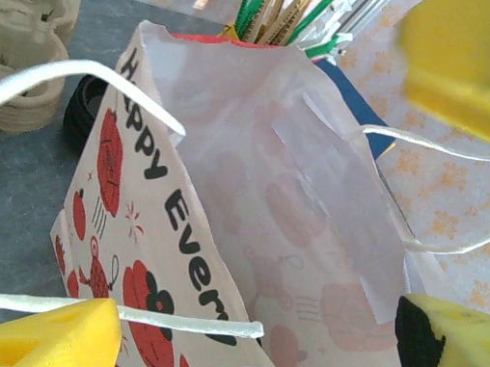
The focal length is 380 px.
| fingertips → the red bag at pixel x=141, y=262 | 101 millimetres |
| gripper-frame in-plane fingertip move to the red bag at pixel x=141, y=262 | left: 54 millimetres, down: 44 millimetres |
